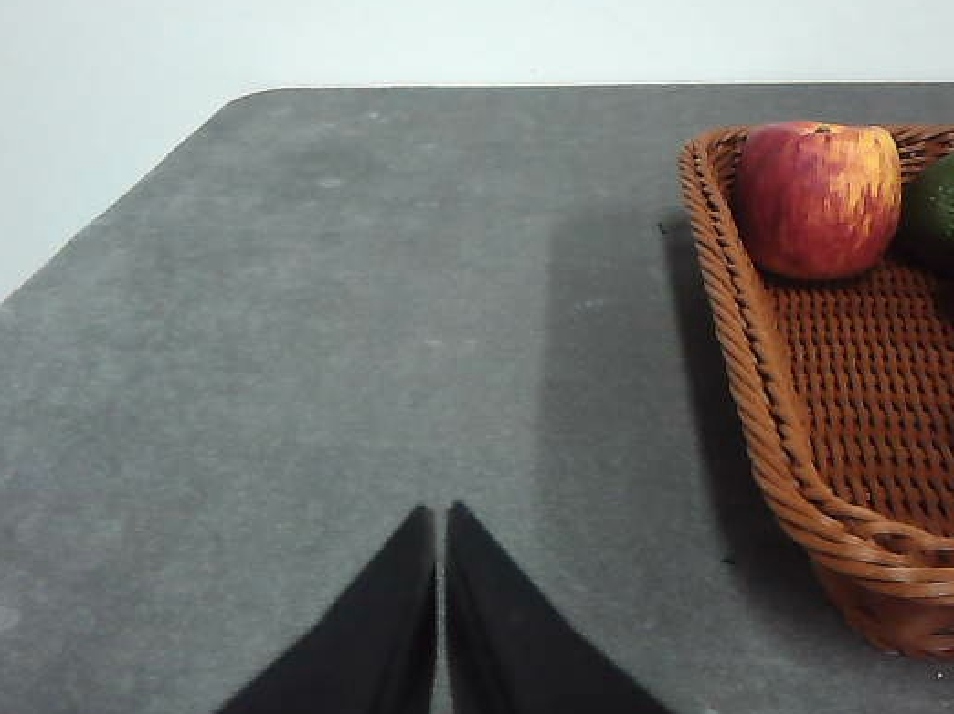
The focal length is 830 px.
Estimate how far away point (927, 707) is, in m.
0.220
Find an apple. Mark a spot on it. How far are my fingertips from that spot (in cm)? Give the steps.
Where the fingertips would meet: pixel (448, 529), depth ≈ 12.3 cm
Apple: pixel (816, 192), depth ≈ 35.0 cm
Ahead = object depth - fingertip depth = 35.0 - 12.3 = 22.7 cm
Right of the fingertips ≈ 15.6 cm
Down from the fingertips ≈ -8.7 cm
Total distance = √(ahead² + right² + down²) = √(22.7² + 15.6² + (-8.7)²) = 28.9 cm
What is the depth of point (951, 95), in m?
0.635
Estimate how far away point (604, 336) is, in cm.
37.5
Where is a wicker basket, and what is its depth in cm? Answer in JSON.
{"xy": [859, 388], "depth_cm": 31.8}
